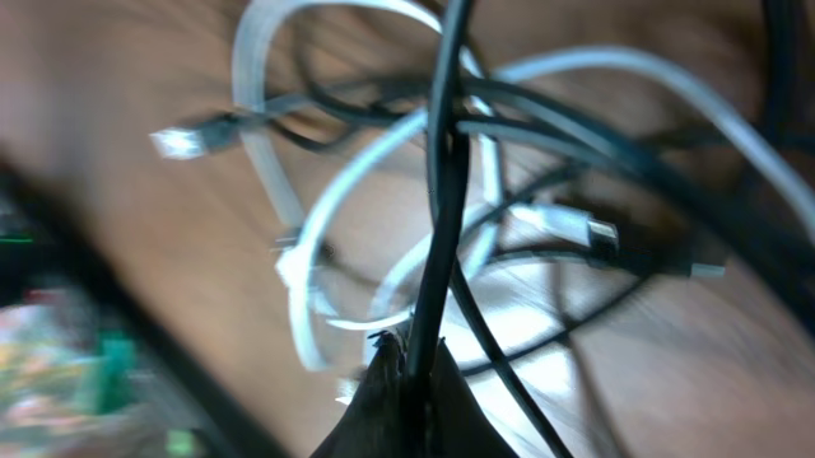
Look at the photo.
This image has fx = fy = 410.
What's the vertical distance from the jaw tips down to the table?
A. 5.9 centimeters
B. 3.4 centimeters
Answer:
A.
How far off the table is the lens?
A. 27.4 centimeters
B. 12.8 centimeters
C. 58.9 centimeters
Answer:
B.
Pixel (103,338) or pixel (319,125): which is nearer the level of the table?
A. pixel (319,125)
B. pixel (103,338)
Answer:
A.
